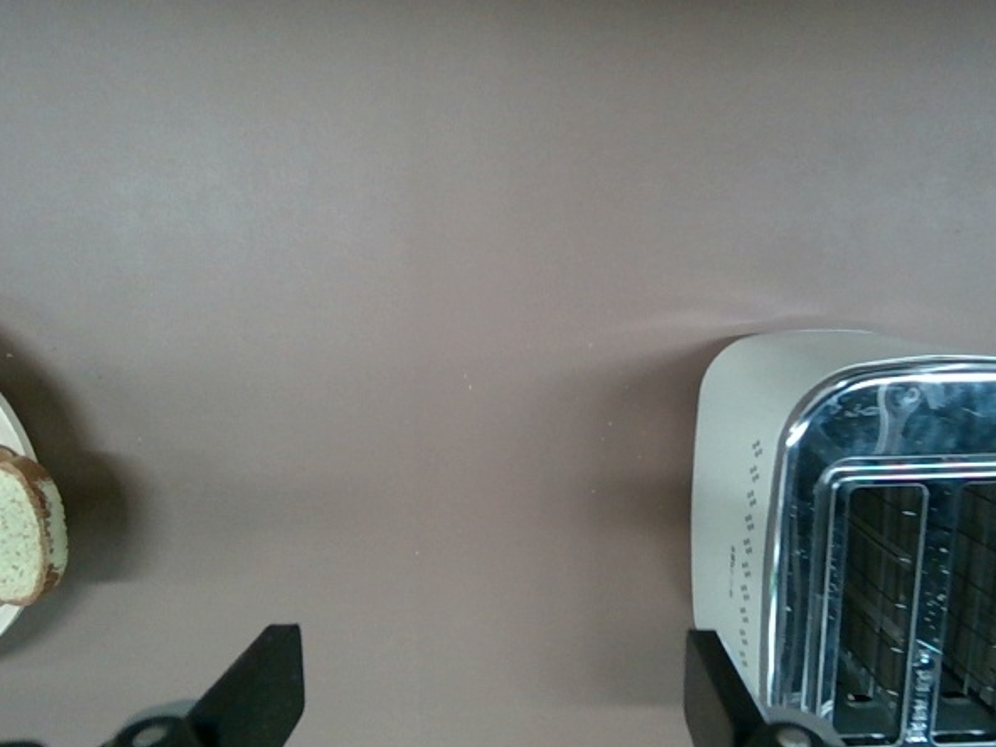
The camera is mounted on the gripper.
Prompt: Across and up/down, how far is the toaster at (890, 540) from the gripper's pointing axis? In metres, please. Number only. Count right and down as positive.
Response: 0.186, 0.026

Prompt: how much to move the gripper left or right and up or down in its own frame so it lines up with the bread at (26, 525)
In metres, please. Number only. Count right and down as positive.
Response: -0.320, 0.046

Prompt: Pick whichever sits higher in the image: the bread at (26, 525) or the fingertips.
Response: the bread at (26, 525)

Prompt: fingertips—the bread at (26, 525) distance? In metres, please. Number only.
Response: 0.410

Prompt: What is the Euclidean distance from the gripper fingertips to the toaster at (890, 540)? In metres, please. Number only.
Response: 0.244

